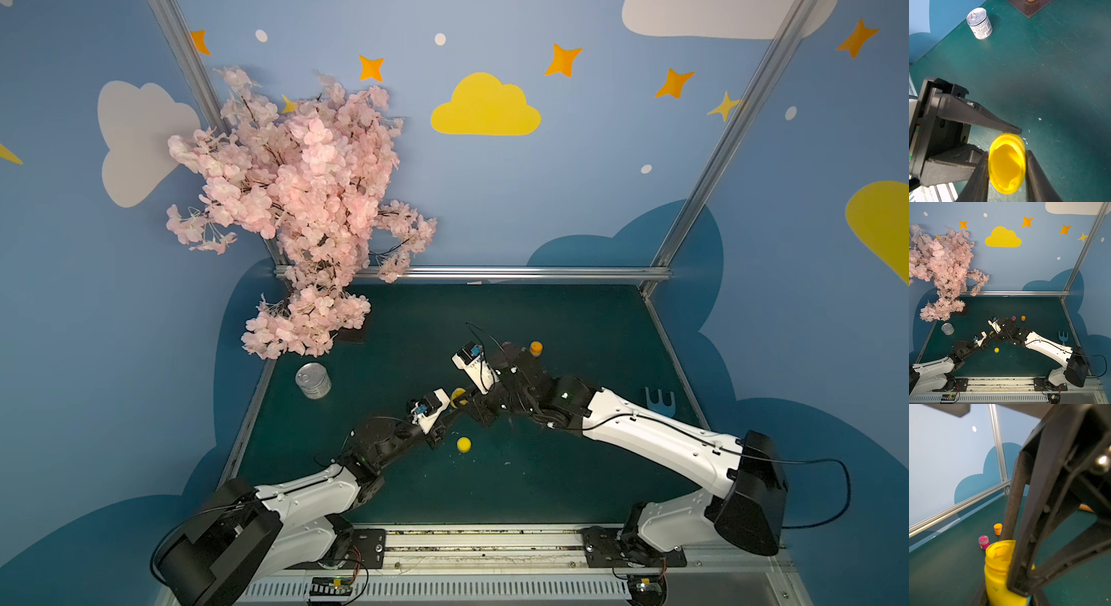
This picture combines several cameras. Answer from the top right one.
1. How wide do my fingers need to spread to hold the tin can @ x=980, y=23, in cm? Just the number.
7.0
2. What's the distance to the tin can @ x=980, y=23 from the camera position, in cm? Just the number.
37.9
